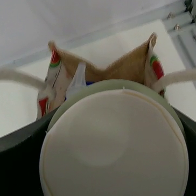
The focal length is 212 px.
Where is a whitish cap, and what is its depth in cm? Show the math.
Pixel: (114, 155)
Edges: (42, 146), (186, 146)
Size in pixels = 186 - 42 = 144 px
Real size ≈ 5.5 cm
Distance = focal length · real size / size in pixels = 212 · 5.5 / 144 = 8.1 cm
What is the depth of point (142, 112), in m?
0.08
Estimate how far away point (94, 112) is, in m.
0.08
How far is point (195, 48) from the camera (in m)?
0.41
